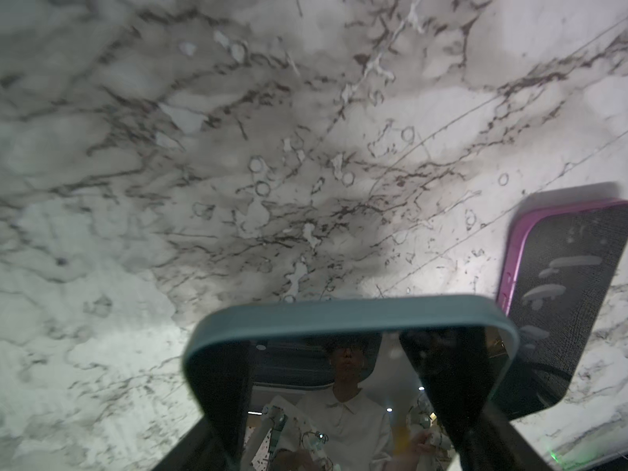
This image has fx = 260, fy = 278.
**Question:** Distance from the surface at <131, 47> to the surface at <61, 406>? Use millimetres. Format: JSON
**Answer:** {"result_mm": 133}

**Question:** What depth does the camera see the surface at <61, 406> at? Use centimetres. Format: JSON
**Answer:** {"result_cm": 12.3}

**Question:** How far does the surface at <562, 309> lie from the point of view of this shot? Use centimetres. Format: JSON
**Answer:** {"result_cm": 13.3}

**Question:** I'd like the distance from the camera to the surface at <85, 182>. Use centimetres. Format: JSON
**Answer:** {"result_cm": 9.6}

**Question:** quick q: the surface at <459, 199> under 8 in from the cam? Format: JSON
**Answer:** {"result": true}

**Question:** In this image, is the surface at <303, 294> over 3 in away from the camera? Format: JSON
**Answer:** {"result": true}

